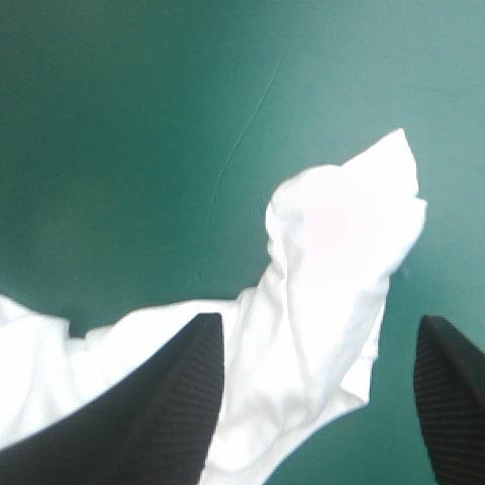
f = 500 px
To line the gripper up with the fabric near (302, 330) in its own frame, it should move 6 millimetres to the left and 41 millimetres down.
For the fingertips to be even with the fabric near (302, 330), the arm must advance 71 millimetres.
